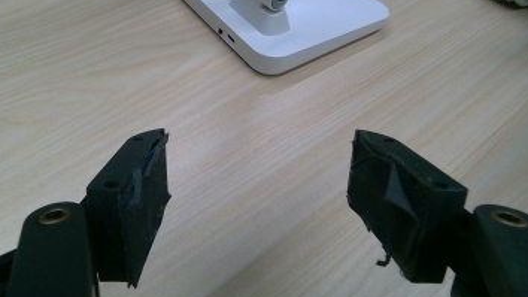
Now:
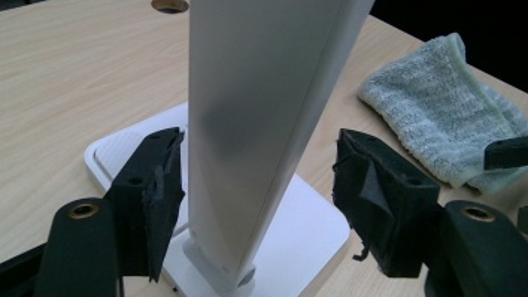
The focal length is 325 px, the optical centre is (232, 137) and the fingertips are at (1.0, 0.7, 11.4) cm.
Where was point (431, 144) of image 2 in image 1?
out of view
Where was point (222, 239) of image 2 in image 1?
out of view
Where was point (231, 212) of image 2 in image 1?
out of view
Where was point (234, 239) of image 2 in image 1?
out of view
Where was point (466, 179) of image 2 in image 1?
out of view
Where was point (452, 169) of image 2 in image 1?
out of view
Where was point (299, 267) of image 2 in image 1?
[331, 25]
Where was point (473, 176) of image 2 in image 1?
out of view
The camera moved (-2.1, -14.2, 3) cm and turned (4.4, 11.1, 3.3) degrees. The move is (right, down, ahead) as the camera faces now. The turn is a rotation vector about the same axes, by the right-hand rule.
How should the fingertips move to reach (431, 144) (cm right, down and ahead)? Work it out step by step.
In image 1: out of view, so can't triangulate
Depth ≈ 28.8 cm
Right of the camera ≈ 17.8 cm
Down from the camera ≈ 0.6 cm
From the fingertips = (right, down, depth) − fingertips = (17.8, 0.6, 28.8) − (1.0, 0.7, 11.4) = (16.8, -0.1, 17.4) cm
If I closed now, would that point be between the fingertips? no
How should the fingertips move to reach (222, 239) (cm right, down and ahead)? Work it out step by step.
In image 1: out of view, so can't triangulate
Depth ≈ 13.8 cm
Right of the camera = (x − centre x) × depth ÷ focal length = (222 − 232) × 13.8 ÷ 325 = -0.4 cm
Down from the camera = (y − centre y) × depth ÷ focal length = (239 − 137) × 13.8 ÷ 325 = 4.3 cm
From the fingertips = (right, down, depth) − fingertips = (-0.4, 4.3, 13.8) − (1.0, 0.7, 11.4) = (-1.4, 3.6, 2.4) cm
If I closed now, would that point be between the fingertips? no
